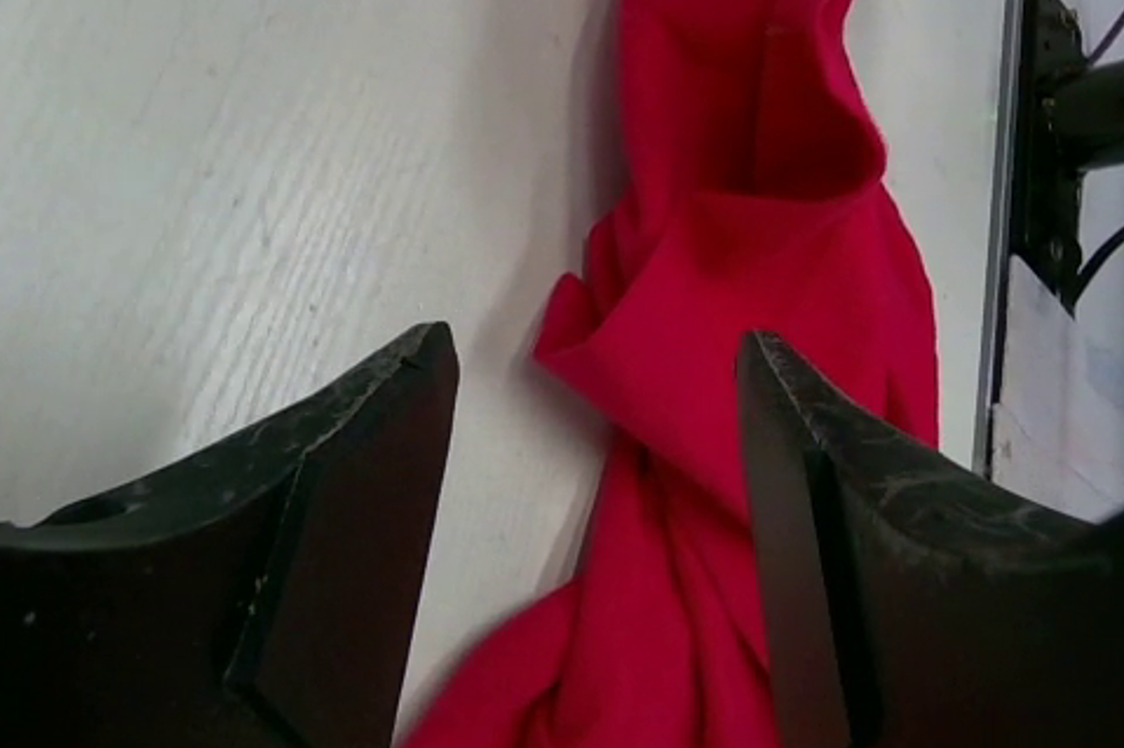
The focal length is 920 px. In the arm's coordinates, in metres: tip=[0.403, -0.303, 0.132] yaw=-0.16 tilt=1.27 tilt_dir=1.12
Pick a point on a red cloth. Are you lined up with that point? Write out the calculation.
Red cloth: pixel (625, 688)
Going straight down, the gripper lands at: (312, 398)
Offset right in the image ≈ 0.089 m
Offset up in the image ≈ -0.074 m
Image right, in the arm's axes = (cos(yaw), sin(yaw)) = (cos(-0.16), sin(-0.16)) = (0.987, -0.159)
Image up, in the arm's axes = (-sin(yaw), cos(yaw)) = (0.159, 0.987)
Move = offset right * image right + offset up * image up = 0.089 * (0.987, -0.159) + (-0.074) * (0.159, 0.987) = (0.076, -0.087) m
Goal = tip + move = (0.403, -0.303) + (0.076, -0.087) = (0.479, -0.390) m
Length of the move = sqrt(0.076^2 + (-0.087)^2) = 0.116 m
Lined up (within 0.02 m)? 0.116 >= 0.02, so no
